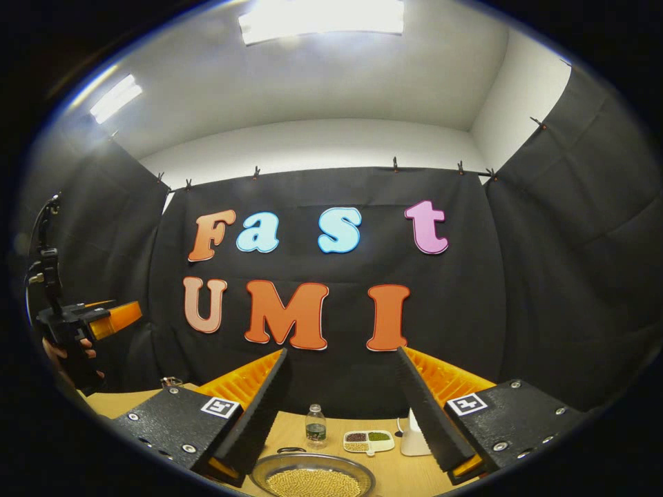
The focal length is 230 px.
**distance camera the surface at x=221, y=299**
32.1 inches

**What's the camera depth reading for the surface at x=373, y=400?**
25.3 inches

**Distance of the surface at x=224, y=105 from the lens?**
61.4 inches

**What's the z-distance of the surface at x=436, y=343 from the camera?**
26.5 inches

